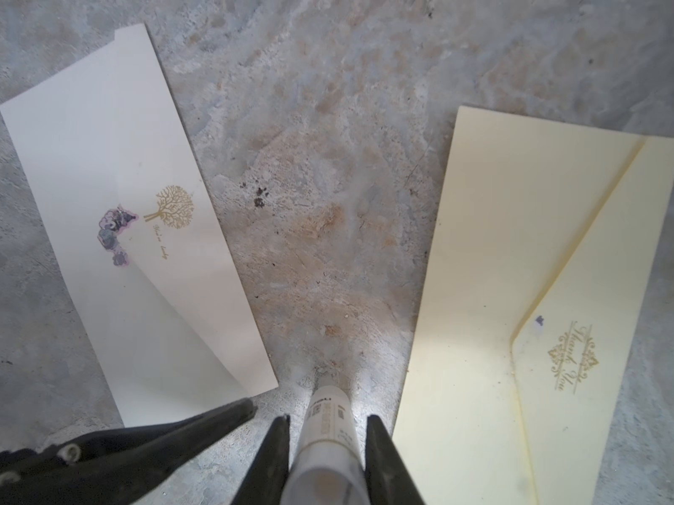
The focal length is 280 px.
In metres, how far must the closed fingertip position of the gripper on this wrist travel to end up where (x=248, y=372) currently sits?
0.094

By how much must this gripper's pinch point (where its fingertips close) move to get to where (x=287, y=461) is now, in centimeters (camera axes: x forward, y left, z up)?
(-1.4, 0.8, 0.1)

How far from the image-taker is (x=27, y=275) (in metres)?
0.180

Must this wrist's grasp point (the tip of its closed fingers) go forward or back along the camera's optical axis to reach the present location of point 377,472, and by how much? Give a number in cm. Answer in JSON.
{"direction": "back", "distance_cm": 2.5}

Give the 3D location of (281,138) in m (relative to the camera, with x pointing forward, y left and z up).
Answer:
(0.169, 0.033, 0.062)

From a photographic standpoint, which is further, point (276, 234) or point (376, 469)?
point (276, 234)

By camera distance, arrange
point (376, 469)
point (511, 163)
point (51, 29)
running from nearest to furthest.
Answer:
point (376, 469), point (511, 163), point (51, 29)

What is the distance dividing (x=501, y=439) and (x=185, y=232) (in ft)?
0.708

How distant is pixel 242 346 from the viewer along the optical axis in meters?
0.169

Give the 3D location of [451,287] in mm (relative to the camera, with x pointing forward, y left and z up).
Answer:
(159, -63, -19)

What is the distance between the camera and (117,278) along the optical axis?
0.175m

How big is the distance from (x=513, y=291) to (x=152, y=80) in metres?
0.240

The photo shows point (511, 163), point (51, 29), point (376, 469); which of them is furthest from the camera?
point (51, 29)

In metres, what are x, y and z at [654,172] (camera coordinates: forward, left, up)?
(0.156, -0.159, 0.037)

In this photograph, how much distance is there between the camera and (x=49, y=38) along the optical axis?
0.178 m

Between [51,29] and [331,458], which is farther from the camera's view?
[51,29]

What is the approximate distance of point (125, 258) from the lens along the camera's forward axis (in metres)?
0.175

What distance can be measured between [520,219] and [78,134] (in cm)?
26.8

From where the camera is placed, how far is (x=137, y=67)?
0.174 meters

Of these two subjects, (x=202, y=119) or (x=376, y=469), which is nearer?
(x=376, y=469)

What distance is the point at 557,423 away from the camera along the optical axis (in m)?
0.155

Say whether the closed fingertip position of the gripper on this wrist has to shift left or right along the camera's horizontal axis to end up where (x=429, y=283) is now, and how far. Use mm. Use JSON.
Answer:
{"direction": "right", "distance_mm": 57}

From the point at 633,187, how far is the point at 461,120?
9.1 centimetres

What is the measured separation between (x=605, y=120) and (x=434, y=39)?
0.315 ft

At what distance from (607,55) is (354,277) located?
0.165m

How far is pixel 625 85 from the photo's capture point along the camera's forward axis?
0.518ft

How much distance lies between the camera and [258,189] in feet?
0.556
